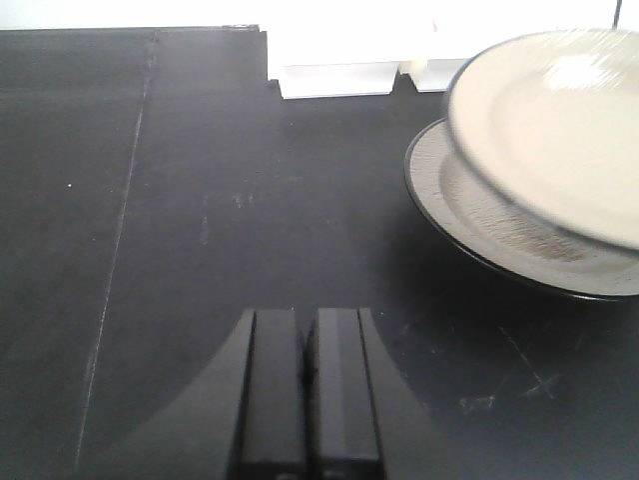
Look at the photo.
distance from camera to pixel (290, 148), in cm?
49.6 cm
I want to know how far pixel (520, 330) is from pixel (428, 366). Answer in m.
0.075 m
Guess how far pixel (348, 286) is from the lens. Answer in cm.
37.0 cm
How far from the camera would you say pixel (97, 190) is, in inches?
17.4 in
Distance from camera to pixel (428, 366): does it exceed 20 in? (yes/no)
no
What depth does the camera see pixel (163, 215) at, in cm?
42.1 cm
